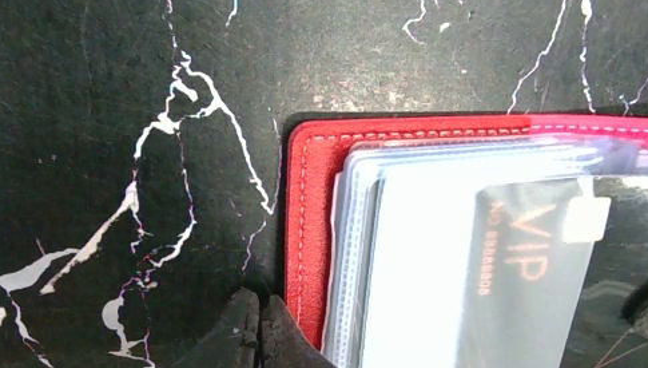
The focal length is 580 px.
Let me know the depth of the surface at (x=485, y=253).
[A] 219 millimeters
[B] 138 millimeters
B
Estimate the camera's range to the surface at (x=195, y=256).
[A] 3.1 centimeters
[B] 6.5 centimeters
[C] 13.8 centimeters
C
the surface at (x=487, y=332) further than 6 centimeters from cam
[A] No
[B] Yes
B
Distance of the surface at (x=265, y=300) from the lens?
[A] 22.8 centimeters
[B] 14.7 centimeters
B
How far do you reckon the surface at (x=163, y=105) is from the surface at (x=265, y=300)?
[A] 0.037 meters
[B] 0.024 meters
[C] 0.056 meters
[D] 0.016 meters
C
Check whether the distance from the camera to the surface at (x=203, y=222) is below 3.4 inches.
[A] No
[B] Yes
A
